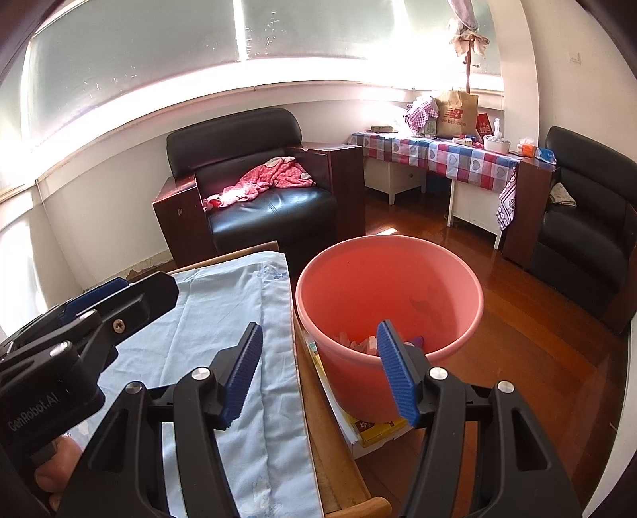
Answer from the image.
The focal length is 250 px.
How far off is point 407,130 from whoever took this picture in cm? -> 149.4 centimeters.
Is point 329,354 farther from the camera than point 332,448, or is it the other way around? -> Point 329,354.
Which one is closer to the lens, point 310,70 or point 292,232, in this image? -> Point 292,232.
